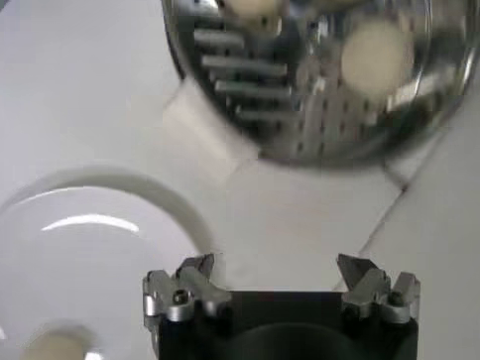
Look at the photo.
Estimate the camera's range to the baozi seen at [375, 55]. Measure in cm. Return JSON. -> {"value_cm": 31.3}
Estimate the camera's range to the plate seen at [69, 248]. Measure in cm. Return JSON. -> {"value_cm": 43.4}
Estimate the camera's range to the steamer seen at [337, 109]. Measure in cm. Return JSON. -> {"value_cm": 35.3}
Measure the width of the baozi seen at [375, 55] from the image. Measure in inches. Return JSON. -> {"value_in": 2.8}
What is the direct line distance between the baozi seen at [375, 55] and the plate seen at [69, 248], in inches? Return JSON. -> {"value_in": 17.4}
